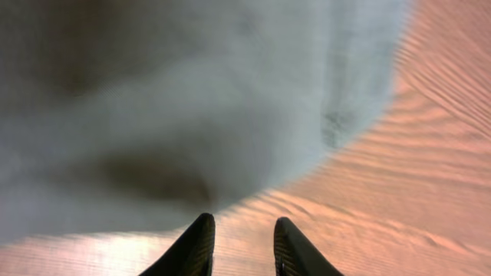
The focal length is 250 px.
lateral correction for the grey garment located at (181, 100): left
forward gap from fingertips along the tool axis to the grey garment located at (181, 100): 81 millimetres
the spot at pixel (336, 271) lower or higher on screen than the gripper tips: lower
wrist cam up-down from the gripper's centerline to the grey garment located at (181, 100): up by 24 millimetres
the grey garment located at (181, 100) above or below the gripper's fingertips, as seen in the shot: above
